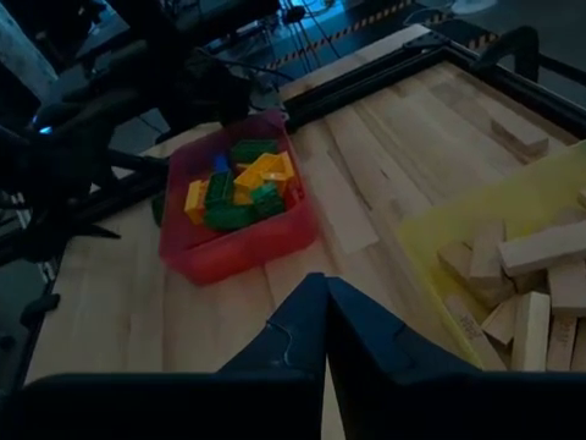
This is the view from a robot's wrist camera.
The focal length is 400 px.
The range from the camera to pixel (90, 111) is 95.6 cm.
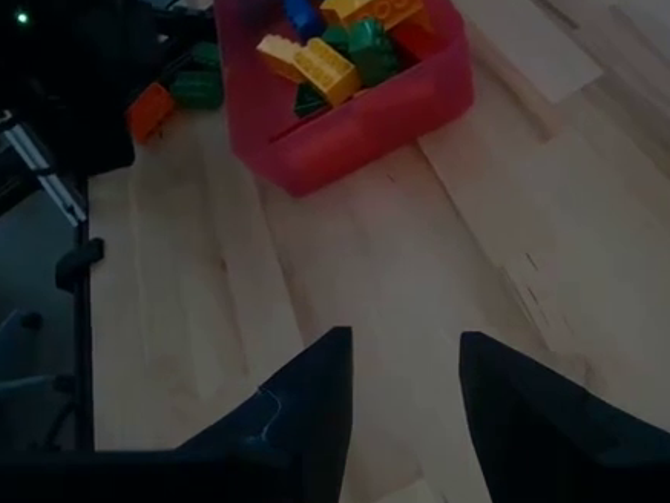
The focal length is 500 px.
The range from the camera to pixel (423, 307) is 32.0 cm.
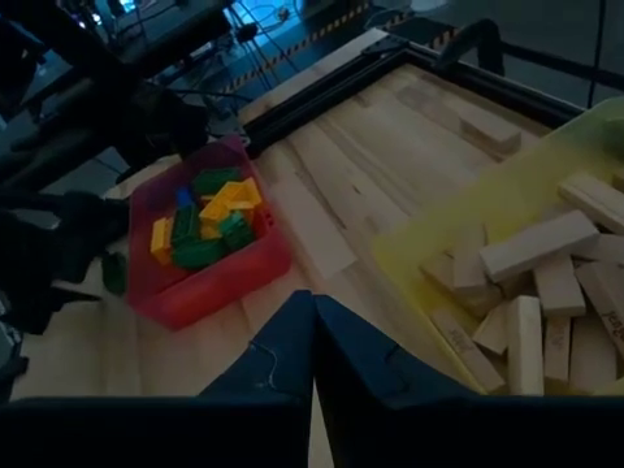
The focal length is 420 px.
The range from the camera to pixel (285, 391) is 5.9 cm.
